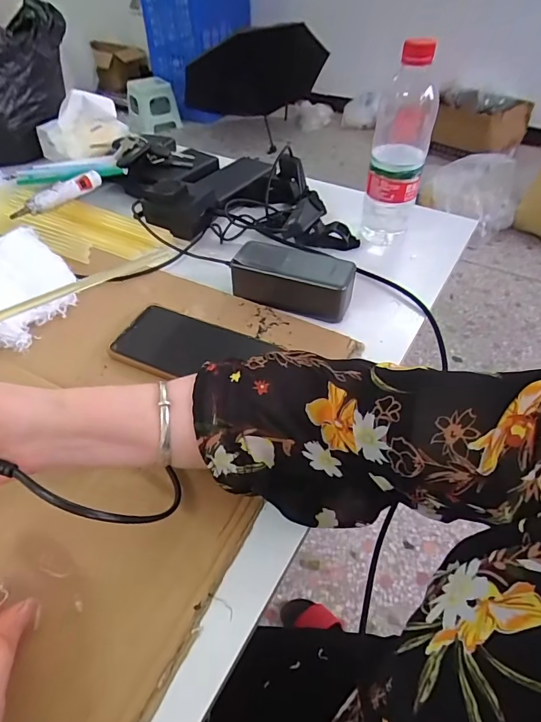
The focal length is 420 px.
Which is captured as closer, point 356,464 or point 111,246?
point 356,464

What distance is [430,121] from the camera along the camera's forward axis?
480 millimetres

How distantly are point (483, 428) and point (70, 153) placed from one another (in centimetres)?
76.9

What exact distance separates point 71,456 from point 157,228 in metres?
0.363

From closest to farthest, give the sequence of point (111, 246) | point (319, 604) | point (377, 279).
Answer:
point (377, 279)
point (111, 246)
point (319, 604)

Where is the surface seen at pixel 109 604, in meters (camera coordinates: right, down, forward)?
(-0.103, 0.155, 0.270)

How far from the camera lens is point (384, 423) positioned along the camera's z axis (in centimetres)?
26.9

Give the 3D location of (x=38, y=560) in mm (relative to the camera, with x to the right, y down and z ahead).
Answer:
(-159, 136, 290)

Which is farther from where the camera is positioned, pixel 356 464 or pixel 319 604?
pixel 319 604

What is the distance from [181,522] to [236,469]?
60mm

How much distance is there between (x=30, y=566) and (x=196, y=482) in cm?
12.2

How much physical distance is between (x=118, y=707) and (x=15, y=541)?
131 mm

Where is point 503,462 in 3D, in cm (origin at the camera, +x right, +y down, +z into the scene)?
(11.9, 5.2, 21.7)

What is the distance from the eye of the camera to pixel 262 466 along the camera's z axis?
0.292 metres

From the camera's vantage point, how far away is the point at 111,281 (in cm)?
51.7

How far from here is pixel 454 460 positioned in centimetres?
23.6

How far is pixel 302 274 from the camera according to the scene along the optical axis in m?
0.442

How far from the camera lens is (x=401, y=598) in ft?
3.253

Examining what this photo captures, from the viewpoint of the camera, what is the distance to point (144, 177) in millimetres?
682

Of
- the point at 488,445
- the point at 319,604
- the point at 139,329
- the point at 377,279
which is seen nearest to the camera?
the point at 488,445

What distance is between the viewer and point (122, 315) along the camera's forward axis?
47.2cm

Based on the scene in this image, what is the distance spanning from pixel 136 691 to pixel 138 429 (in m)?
0.149

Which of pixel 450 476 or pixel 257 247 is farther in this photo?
pixel 257 247
